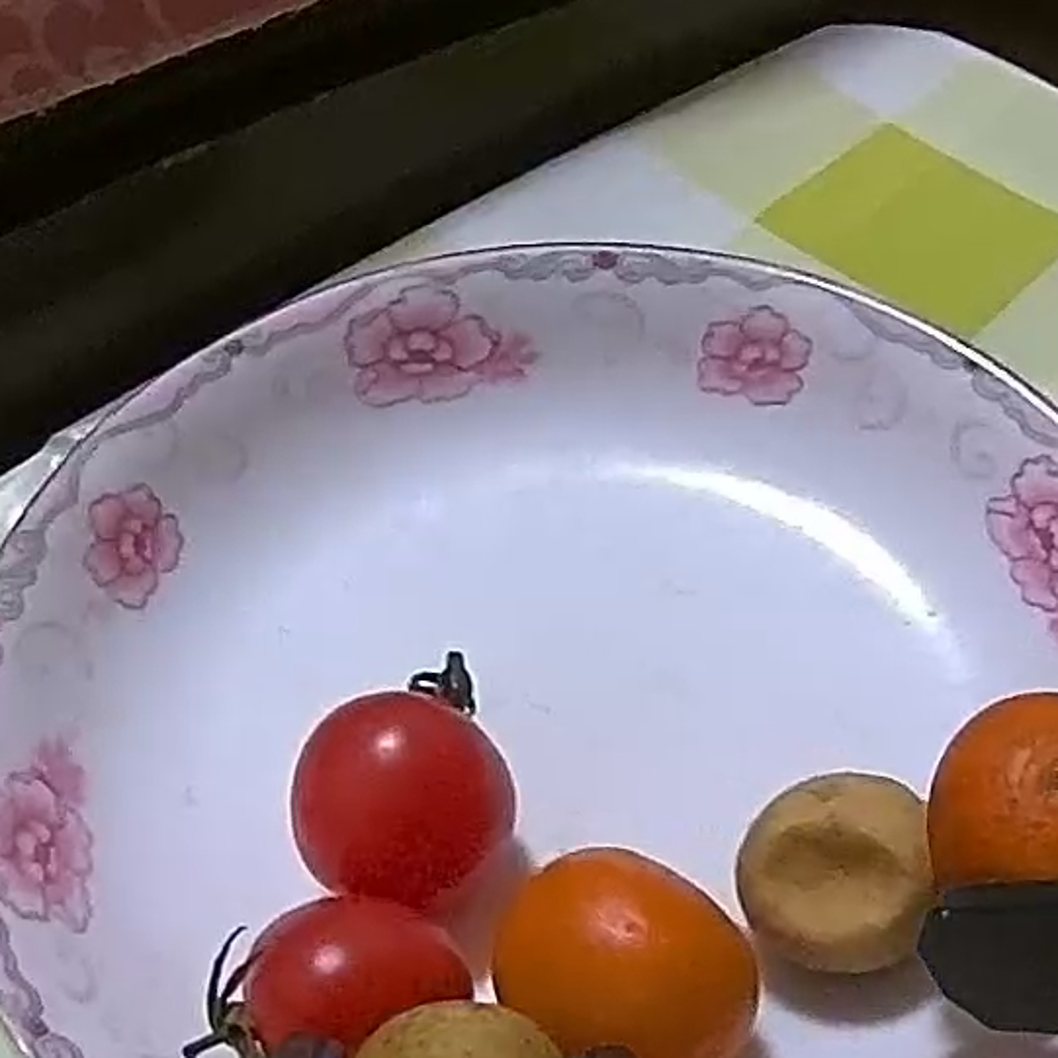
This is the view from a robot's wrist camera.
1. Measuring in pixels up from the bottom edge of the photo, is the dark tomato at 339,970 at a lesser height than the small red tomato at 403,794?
Yes.
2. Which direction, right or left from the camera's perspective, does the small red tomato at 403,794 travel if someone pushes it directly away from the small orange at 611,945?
Left.
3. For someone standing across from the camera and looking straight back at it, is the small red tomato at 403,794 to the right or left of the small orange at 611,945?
Right.
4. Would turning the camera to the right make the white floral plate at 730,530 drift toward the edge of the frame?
No.
